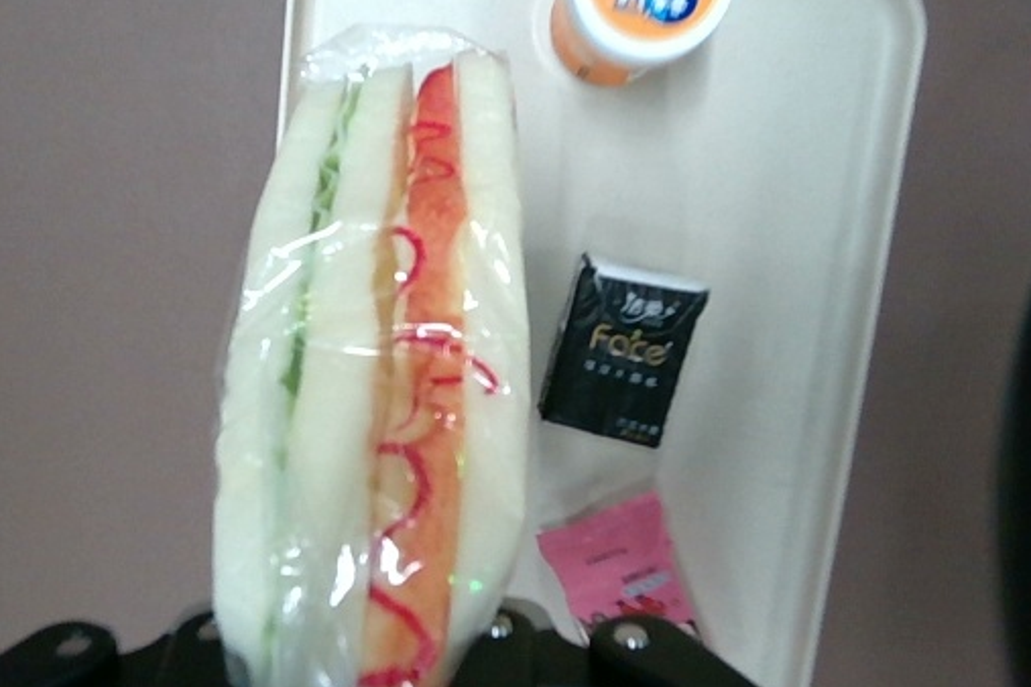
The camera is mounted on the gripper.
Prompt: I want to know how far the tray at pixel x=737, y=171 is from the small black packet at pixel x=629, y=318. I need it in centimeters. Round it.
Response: ~8 cm.

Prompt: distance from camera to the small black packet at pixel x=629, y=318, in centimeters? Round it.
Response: ~32 cm.

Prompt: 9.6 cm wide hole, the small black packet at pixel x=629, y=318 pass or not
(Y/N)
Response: Y.

